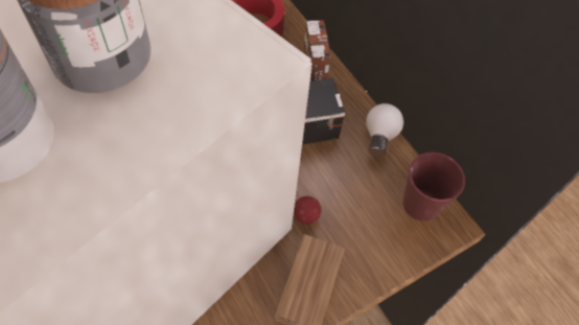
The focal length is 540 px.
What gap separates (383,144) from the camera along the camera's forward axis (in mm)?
808

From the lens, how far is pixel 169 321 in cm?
62.5

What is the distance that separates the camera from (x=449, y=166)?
0.750 metres

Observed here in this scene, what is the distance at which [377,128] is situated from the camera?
2.677ft

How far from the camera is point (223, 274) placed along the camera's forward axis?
66.4 cm

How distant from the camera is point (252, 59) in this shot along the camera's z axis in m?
0.463

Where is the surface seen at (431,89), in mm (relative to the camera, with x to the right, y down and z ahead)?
(241, -125, 919)

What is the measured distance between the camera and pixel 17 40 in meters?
0.461

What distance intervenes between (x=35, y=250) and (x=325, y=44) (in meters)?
0.569

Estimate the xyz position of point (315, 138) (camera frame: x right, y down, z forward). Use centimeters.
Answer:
(4.0, -3.8, 83.7)

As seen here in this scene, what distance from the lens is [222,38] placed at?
473 millimetres

